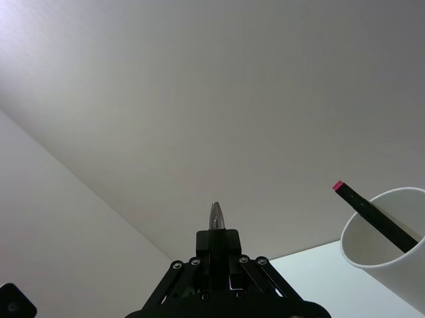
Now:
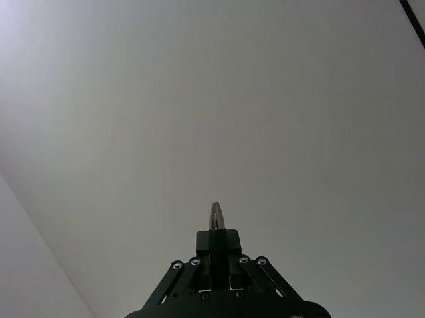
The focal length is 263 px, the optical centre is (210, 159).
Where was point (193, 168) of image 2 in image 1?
[232, 90]
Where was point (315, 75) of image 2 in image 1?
out of view
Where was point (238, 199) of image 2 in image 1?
[285, 103]
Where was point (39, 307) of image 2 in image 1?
[138, 271]
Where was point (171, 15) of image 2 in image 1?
out of view
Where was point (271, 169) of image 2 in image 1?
[310, 55]
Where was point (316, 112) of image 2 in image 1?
out of view
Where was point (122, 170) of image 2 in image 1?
[167, 122]
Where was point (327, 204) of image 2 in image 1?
[382, 67]
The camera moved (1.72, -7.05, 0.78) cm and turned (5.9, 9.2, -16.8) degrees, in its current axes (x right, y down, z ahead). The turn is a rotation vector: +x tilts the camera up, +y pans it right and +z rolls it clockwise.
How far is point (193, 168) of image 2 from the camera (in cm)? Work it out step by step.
Match in image 1: (232, 90)
Lens distortion: small
Corrected for the turn = (232, 90) rotated by (-5.9, -9.2, 16.8) degrees = (205, 121)
Disparity in y = 121 − 168 = -47 px
Pixels from centre = 121 − 159 = -38 px
Depth = (focal length × move down − pixels from centre × move ahead) ÷ disparity = (263 × (-7.05) − (-38) × 0.78) ÷ (-47) = (-1854.15 − (-29.64)) ÷ (-47) = -1824.51 ÷ (-47) = 38.8 cm
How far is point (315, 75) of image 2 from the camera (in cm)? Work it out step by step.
Match in image 1: out of view, so can't triangulate
Depth by eye ≈ 25.4 cm
